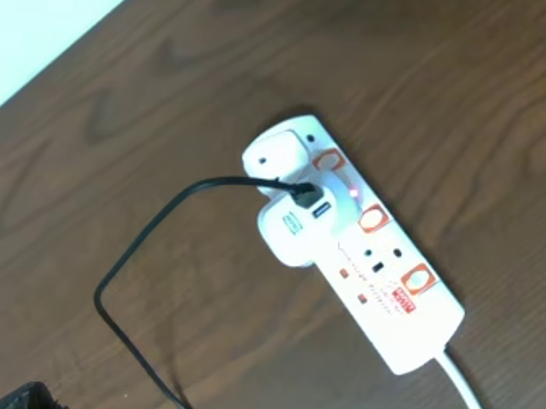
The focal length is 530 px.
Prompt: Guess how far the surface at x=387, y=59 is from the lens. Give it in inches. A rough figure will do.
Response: 16 inches.

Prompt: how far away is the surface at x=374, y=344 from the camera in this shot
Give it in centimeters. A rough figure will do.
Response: 36 centimeters.

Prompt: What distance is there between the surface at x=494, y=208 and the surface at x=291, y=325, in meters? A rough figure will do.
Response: 0.18 meters.

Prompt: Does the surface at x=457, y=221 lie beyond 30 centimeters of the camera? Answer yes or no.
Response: Yes.

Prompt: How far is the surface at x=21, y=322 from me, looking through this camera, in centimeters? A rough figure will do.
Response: 49 centimeters.

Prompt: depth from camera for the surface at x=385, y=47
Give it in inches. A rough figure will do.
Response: 17 inches.

